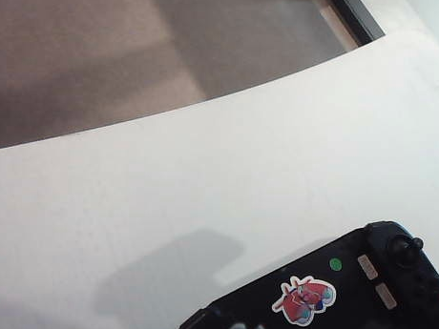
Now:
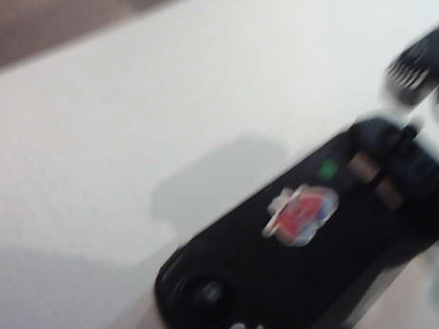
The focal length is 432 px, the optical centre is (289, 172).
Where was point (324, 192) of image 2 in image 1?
[331, 281]
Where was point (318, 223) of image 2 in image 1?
[319, 308]
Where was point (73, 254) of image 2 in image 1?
[112, 296]
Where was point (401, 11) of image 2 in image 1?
[427, 129]
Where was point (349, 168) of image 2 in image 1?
[357, 263]
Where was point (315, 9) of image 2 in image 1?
[351, 116]
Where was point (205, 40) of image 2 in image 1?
[254, 130]
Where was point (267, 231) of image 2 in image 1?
[275, 307]
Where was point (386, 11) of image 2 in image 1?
[414, 127]
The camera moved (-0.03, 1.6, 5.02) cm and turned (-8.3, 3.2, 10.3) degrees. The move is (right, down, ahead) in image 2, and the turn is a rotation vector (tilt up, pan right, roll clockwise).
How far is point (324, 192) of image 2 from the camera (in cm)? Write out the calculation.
Same point in image 1: (331, 281)
Lens distortion: small
Without the rotation = (331, 281) rotated by (8.3, -3.2, -10.3) degrees = (319, 210)
Shift in y = 210 − 192 = 18 px
Pixels from centre = 210 − 172 = 38 px
Depth = (focal length × move down − pixels from centre × move ahead) ÷ shift = (432 × 1.6 − 38 × 5.02) ÷ 18 = (691.2 − 190.76) ÷ 18 = 500.44 ÷ 18 = 27.8 cm
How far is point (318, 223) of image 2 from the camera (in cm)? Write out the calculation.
Same point in image 1: (319, 308)
Lens distortion: small
Without the rotation = (319, 308) rotated by (8.3, -3.2, -10.3) degrees = (312, 237)
Shift in y = 237 − 223 = 14 px
Pixels from centre = 237 − 172 = 65 px
Depth = (focal length × move down − pixels from centre × move ahead) ÷ shift = (432 × 1.6 − 65 × 5.02) ÷ 14 = (691.2 − 326.3) ÷ 14 = 364.9 ÷ 14 = 26.1 cm
